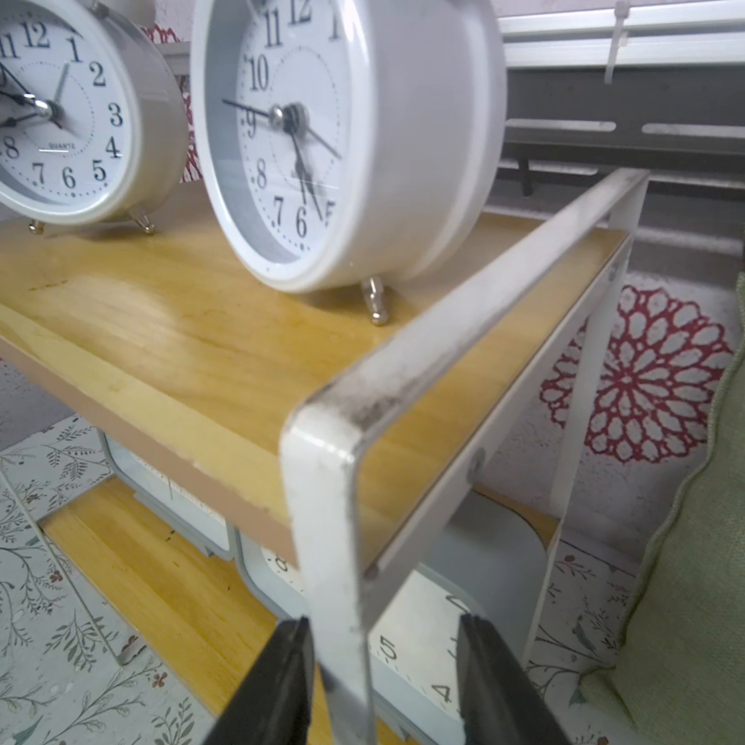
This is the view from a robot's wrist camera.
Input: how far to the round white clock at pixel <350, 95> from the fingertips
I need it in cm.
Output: 10.7 centimeters
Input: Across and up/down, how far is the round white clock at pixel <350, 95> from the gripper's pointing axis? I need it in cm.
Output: left 0.8 centimeters and up 9.7 centimeters
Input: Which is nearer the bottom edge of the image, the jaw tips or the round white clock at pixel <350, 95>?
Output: the jaw tips
